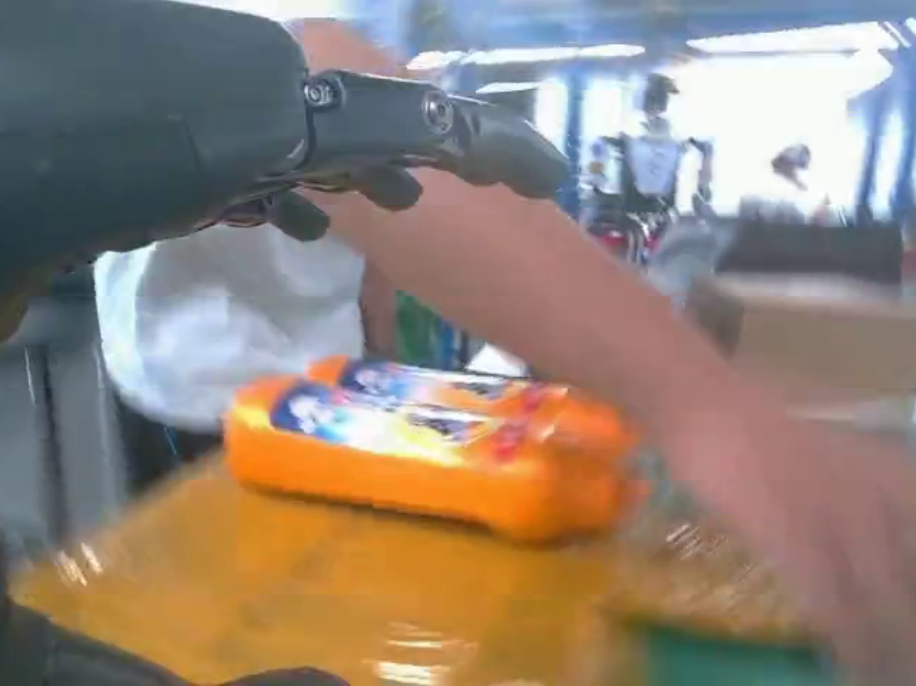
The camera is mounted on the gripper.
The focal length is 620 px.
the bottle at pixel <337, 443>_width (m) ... 0.069
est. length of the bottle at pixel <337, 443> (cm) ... 26.9
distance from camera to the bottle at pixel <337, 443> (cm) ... 40.4
